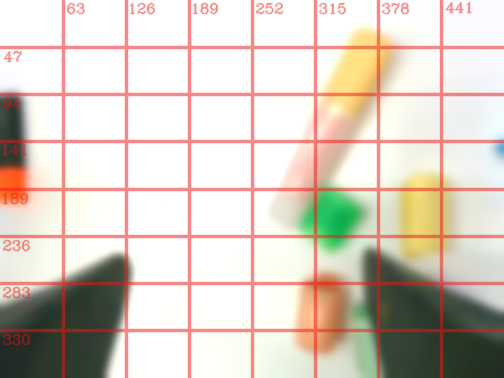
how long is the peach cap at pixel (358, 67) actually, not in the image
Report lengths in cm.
4.0

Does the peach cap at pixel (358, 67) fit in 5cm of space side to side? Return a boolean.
true

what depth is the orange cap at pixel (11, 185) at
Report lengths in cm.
38.1

